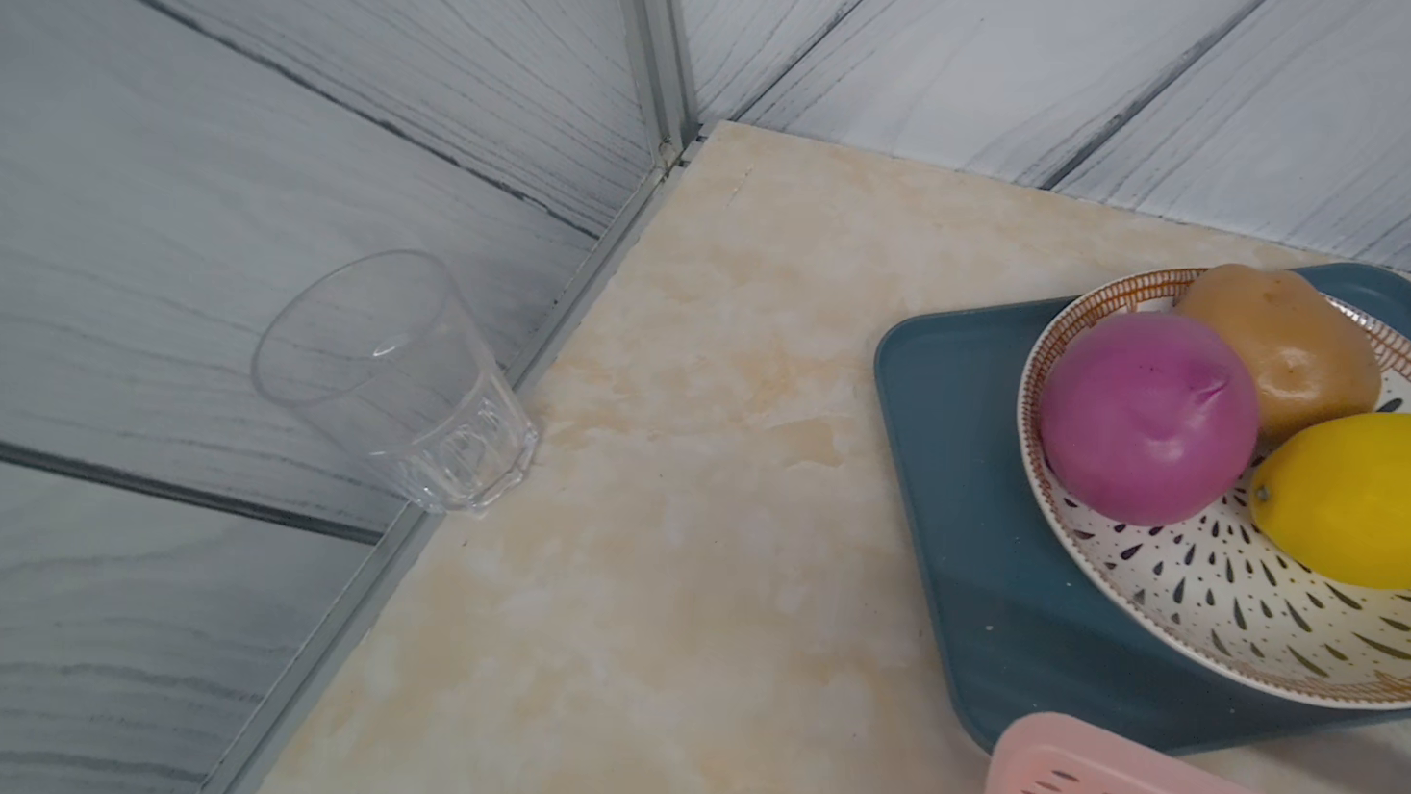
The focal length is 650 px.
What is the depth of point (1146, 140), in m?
0.394
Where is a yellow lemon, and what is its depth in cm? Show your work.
Pixel: (1390, 498)
Edge pixels: (1385, 413), (1385, 590)
Apparent size = 590 - 413 = 177 px
True size ≈ 6.3 cm
Distance from the camera = focal length × true size / apparent size = 650 × 6.3 / 177 = 23.1 cm
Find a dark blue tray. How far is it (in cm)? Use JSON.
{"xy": [952, 454], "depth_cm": 31.8}
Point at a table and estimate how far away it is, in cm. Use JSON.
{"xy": [683, 555], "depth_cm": 29.8}
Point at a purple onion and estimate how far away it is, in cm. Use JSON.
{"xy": [1149, 416], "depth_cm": 24.5}
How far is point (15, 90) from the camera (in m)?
0.207
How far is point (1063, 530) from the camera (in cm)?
25.4
